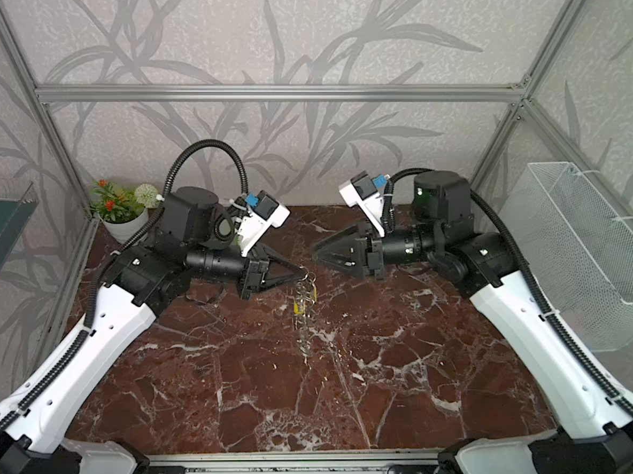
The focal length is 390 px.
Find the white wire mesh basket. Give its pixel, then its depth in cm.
(607, 285), 62.2 cm
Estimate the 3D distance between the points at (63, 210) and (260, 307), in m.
0.64
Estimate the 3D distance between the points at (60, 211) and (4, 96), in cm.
34.4
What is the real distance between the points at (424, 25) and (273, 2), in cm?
33.8
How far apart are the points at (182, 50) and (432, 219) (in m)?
0.69
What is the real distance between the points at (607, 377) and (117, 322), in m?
0.53
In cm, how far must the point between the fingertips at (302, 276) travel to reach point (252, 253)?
10.1
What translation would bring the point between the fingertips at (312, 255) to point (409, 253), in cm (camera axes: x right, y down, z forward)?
13.2, -0.5, -4.5
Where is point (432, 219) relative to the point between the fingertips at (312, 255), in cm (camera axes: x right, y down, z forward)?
15.3, -5.1, -7.2
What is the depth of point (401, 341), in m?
0.95
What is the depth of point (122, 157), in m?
1.12
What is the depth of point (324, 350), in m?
0.94
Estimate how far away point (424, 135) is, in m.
1.08
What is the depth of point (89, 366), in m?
0.42
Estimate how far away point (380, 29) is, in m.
0.87
